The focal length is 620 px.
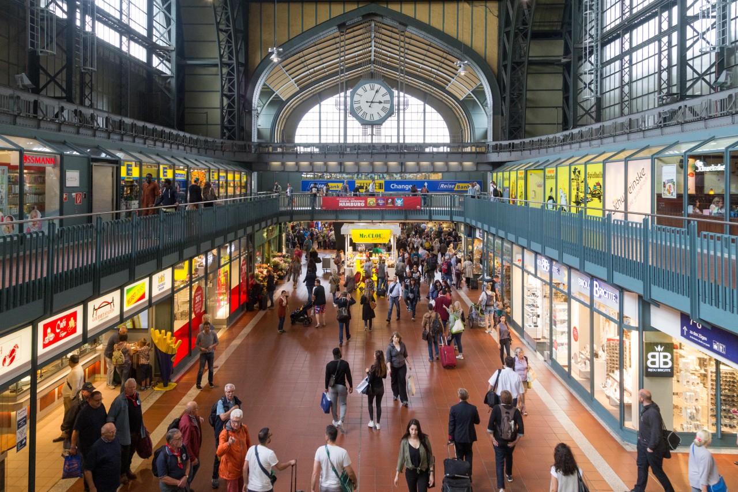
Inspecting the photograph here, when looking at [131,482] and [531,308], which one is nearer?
[131,482]

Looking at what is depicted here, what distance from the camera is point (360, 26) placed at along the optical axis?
37.6 meters

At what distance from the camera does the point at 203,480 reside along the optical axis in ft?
29.2

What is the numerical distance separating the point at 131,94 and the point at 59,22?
8084 mm

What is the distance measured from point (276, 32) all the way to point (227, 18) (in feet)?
11.0

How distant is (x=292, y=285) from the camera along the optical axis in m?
27.8

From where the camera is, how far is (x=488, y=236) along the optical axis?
24391mm

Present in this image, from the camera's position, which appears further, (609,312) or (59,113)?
(59,113)

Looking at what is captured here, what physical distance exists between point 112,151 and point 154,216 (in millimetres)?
7845

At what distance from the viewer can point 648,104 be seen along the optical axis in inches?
1045

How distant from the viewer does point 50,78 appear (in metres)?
20.6

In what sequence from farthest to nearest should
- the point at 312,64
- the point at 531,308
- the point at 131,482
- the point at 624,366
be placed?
the point at 312,64 → the point at 531,308 → the point at 624,366 → the point at 131,482

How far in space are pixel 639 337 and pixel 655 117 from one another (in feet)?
41.9

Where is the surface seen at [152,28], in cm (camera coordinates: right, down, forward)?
(-1080, -1084, 3095)

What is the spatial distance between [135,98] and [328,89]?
2091 cm

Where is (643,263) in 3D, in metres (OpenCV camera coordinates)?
(4.07, 0.26, 9.20)

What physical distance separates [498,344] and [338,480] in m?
11.2

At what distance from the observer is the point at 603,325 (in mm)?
11758

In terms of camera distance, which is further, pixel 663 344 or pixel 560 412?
pixel 560 412

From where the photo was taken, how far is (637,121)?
21.1 metres

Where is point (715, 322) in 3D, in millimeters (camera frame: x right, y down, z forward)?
(3897, 857, 6984)

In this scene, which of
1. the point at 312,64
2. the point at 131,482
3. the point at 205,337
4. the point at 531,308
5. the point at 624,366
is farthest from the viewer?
the point at 312,64

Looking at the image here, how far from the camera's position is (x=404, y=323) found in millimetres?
20031
